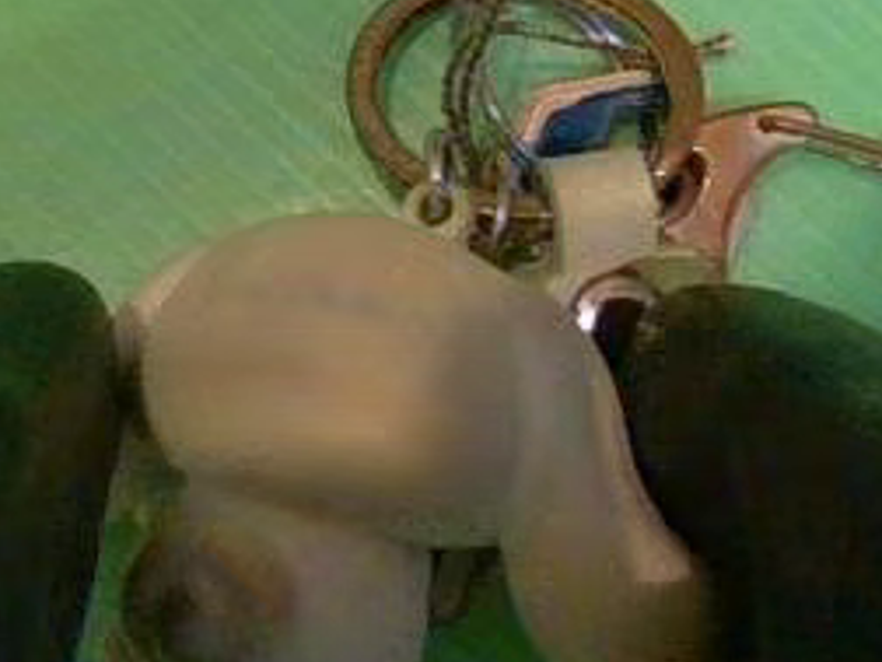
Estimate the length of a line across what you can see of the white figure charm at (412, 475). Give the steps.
Real span ≈ 3.2 cm
Endpoints: (147, 538), (620, 426)
Span in the image = √((620 - 147)² + (538 - 426)²) = 486 px
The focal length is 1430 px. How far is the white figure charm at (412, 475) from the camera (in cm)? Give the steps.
Depth = focal length · real span / span in the image = 1430 · 3.2 / 486 = 9.4 cm
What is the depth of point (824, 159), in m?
0.116
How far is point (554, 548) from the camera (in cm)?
8.9
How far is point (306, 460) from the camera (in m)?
0.091
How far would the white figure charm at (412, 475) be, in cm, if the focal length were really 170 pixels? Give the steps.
Depth = focal length · real span / span in the image = 170 · 3.2 / 486 = 1.1 cm
